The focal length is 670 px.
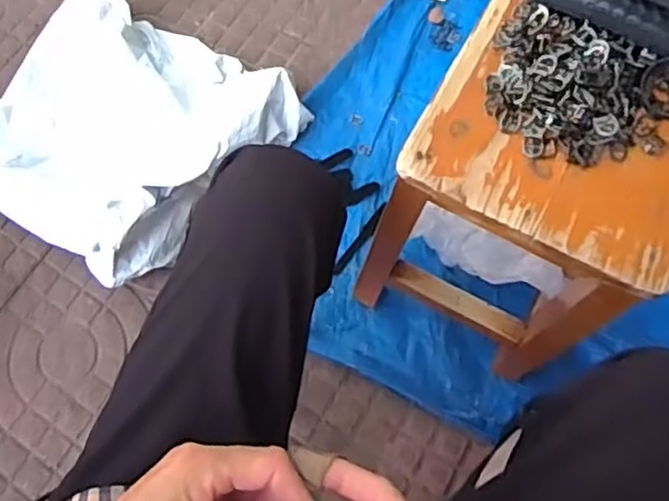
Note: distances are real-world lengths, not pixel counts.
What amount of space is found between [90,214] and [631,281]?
66.3 cm

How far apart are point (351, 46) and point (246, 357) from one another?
0.75 meters

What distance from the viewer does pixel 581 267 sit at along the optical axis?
1.908ft

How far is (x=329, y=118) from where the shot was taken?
1057mm

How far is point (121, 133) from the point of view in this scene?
3.171ft

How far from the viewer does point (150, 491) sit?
1.095ft

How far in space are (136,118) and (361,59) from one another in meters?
0.38

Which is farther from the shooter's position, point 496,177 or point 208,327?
point 496,177

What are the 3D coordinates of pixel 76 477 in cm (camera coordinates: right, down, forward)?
(-18.7, 16.3, 47.8)

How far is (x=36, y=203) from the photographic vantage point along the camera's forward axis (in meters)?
0.94

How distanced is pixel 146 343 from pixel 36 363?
0.51 m

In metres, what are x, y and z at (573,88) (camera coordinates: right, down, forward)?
(0.203, -0.143, 0.613)

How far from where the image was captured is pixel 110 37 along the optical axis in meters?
0.98

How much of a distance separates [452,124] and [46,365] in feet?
2.13

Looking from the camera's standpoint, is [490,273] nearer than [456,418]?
Yes

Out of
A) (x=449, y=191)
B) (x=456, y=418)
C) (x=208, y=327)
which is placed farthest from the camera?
(x=456, y=418)

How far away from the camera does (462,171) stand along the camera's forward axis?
0.59 metres

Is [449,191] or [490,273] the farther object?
[490,273]

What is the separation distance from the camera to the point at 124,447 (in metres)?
0.46

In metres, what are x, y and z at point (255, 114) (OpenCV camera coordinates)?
(-0.114, -0.195, 0.937)

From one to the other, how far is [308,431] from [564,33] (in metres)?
0.57

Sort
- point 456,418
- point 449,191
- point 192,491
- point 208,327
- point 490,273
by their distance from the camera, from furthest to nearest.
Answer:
point 456,418, point 490,273, point 449,191, point 208,327, point 192,491

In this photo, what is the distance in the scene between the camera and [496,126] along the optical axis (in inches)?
24.07
